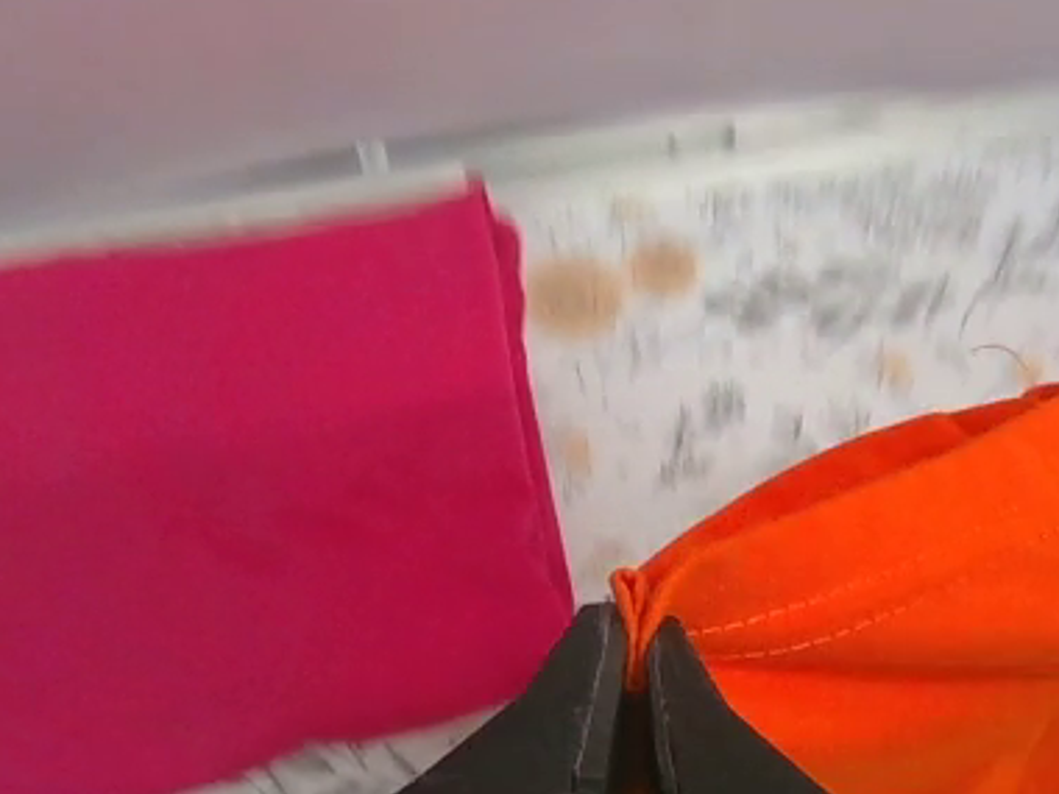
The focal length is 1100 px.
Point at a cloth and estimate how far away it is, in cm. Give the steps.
Location: (243, 508)
Edge pixels: (202, 245), (274, 756)
Span in the image = √((274 - 202)² + (756 - 245)²) = 516 px
Physical span ≈ 19.6 cm
Distance = focal length × physical span / span in the image = 1100 × 19.6 / 516 = 41.8 cm
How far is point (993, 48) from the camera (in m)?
0.48
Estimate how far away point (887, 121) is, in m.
0.49
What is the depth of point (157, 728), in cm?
38.5
